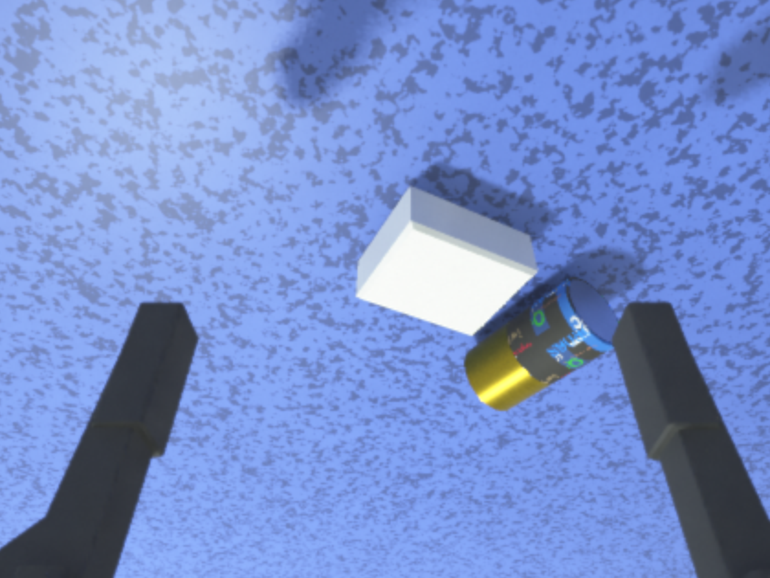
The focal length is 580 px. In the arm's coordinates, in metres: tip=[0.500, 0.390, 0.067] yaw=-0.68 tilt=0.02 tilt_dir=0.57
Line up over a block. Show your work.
Block: pixel (444, 263)
Spot straight below the gripper: (402, 168)
Gap right in the picture ≈ 0.012 m
Gap up in the picture ≈ -0.020 m
Picture right, in the arm's axes = (cos(yaw), sin(yaw)) = (cos(-0.68), sin(-0.68)) = (0.778, -0.629)
Picture up, in the arm's axes = (-sin(yaw), cos(yaw)) = (0.629, 0.778)
Move = gap right × picture right + gap up × picture up = 0.012 × (0.778, -0.629) + (-0.020) × (0.629, 0.778) = (-0.003, -0.023) m
New position = tip + move = (0.500, 0.390) + (-0.003, -0.023) = (0.497, 0.367) m
Length of the move = √((-0.003)² + (-0.023)²) = 0.023 m
Lined up already (within 0.02 m)? 0.023 ≥ 0.02, so no
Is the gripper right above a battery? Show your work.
Battery: pixel (541, 345)
Spot straight below the gripper: (402, 168)
Gap right in the picture ≈ 0.045 m
Gap up in the picture ≈ -0.055 m
Picture right, in the arm's axes = (cos(yaw), sin(yaw)) = (cos(-0.68), sin(-0.68)) = (0.778, -0.629)
Picture up, in the arm's axes = (-sin(yaw), cos(yaw)) = (0.629, 0.778)
Move = gap right × picture right + gap up × picture up = 0.045 × (0.778, -0.629) + (-0.055) × (0.629, 0.778) = (0.000, -0.071) m
New position = tip + move = (0.500, 0.390) + (0.000, -0.071) = (0.500, 0.319) m
Length of the move = √(0.000² + (-0.071)²) = 0.071 m
Lined up (within 0.02 m)? 0.071 ≥ 0.02, so no
